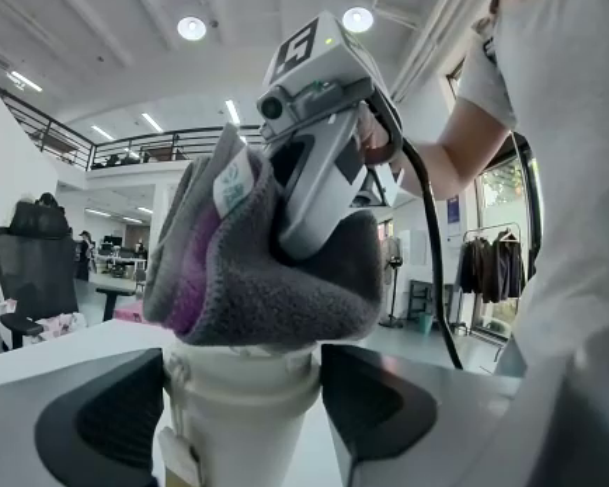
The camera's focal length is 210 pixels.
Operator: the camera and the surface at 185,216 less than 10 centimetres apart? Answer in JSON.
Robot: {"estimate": true}
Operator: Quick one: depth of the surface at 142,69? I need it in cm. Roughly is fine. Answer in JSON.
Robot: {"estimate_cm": 336}
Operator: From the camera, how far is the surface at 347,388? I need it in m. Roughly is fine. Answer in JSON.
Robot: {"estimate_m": 0.07}
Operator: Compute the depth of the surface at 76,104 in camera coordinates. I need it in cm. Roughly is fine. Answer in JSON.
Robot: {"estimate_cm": 299}
